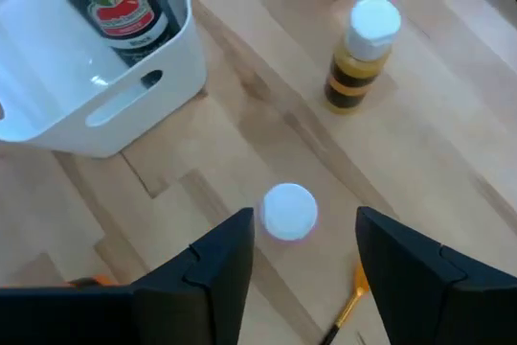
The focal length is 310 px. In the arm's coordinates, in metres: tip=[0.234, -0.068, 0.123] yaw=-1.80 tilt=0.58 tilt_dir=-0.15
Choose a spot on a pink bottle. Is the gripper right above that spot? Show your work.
Pink bottle: pixel (289, 210)
Going straight down, the gripper lands at: (309, 226)
Offset right in the picture ~ -0.009 m
Offset up in the picture ~ 0.007 m
Picture right, in the arm's axes = (cos(yaw), sin(yaw)) = (cos(-1.80), sin(-1.80)) = (-0.227, -0.974)
Picture up, in the arm's axes = (-sin(yaw), cos(yaw)) = (0.974, -0.227)
Move = offset right * picture right + offset up * picture up = -0.009 * (-0.227, -0.974) + 0.007 * (0.974, -0.227) = (0.009, 0.007) m
New position = tip + move = (0.234, -0.068) + (0.009, 0.007) = (0.243, -0.061) m
Distance to move = sqrt(0.009**2 + 0.007**2) = 0.011 m
Lined up (within 0.02 m)? 0.011 < 0.02, so yes
